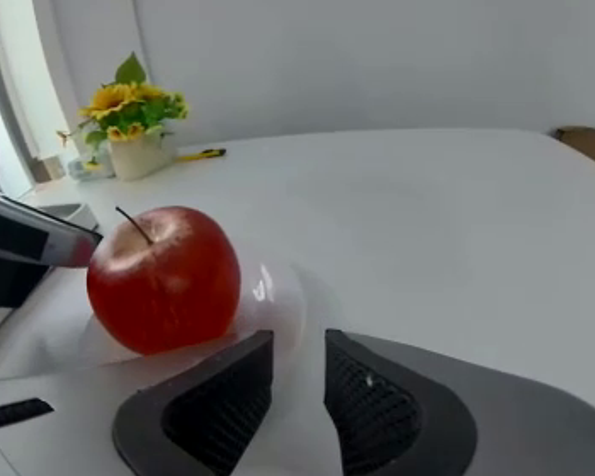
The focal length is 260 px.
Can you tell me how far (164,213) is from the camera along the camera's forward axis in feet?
0.41

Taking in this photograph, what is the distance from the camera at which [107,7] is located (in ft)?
1.35

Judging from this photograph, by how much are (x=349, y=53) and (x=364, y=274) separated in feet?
1.70

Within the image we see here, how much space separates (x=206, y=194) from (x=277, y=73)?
378 millimetres

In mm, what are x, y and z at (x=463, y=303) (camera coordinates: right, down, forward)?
(101, 42, 142)

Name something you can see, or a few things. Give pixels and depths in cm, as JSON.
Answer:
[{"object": "apple", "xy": [164, 281], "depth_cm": 10.9}]

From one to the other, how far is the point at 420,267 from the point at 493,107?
0.61 metres

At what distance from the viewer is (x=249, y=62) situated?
49.7 cm

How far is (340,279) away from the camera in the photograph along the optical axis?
0.574ft

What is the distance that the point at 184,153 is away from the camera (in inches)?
18.78

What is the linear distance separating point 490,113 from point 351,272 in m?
0.63

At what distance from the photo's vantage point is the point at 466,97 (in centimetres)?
49.0

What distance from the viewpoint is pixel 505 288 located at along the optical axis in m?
0.14

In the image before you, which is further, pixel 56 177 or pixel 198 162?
pixel 56 177

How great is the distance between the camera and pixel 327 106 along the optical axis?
544mm

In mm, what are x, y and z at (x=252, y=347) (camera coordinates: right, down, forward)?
(-17, 42, 94)

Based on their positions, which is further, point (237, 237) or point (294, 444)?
point (237, 237)

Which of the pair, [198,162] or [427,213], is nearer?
[427,213]
